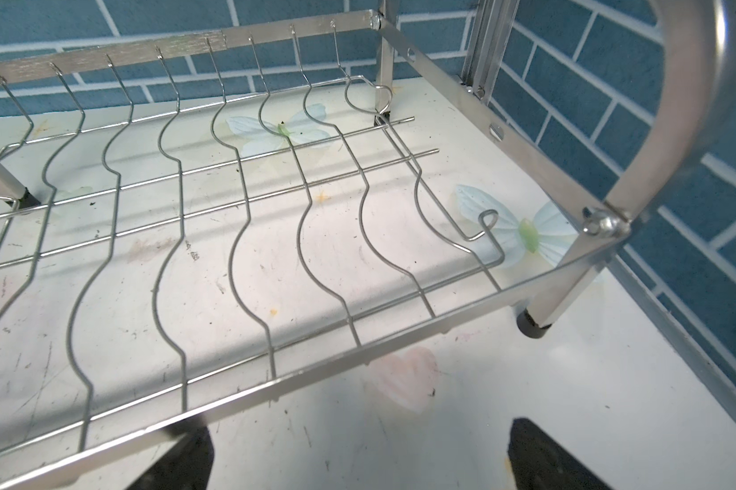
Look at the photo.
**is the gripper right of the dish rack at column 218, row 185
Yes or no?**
yes

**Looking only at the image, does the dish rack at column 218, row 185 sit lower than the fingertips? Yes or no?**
no

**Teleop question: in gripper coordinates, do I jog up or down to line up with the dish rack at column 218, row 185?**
up

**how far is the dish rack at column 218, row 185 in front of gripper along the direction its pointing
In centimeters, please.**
approximately 18cm

